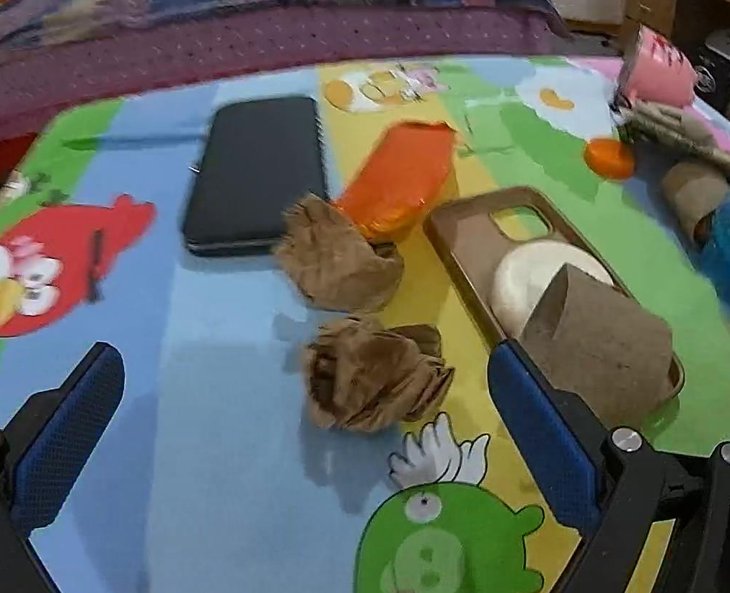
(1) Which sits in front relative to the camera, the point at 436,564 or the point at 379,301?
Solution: point at 436,564
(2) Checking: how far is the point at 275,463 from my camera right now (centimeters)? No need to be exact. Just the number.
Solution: 15
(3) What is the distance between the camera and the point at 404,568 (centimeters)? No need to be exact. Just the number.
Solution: 13
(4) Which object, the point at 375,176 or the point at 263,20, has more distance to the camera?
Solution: point at 263,20
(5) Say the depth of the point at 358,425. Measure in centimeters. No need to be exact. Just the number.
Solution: 15
